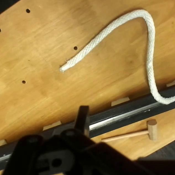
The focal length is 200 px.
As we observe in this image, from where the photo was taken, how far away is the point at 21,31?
0.488 metres

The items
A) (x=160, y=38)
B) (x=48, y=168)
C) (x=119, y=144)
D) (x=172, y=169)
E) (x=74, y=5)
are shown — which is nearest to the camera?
(x=172, y=169)

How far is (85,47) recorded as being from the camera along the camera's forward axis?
1.657ft

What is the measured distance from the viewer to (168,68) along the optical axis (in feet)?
1.808

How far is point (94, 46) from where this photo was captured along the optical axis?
1.652ft

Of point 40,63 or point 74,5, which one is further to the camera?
point 40,63

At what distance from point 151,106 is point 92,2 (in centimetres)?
30.1

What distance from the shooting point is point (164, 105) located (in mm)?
536

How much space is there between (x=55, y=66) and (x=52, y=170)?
0.428 metres

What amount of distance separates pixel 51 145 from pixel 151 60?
445 mm

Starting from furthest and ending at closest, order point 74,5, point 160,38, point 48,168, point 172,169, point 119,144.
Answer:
1. point 119,144
2. point 160,38
3. point 74,5
4. point 48,168
5. point 172,169

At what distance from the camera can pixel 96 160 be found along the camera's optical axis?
0.281ft

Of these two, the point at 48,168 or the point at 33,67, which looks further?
the point at 33,67

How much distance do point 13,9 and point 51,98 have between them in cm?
23.1

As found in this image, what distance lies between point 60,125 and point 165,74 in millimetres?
325

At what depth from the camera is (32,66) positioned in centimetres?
52.3

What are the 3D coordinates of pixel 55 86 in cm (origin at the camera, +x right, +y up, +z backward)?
(-8.4, 0.1, -55.0)

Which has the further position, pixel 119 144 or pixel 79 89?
pixel 119 144

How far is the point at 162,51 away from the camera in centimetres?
53.0

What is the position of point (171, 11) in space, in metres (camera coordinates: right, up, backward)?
(0.209, 0.189, -0.489)

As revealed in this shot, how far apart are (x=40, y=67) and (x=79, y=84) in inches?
4.30

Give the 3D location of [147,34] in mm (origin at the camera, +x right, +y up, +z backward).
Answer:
(153, 135, -509)

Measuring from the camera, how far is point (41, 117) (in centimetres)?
58.5
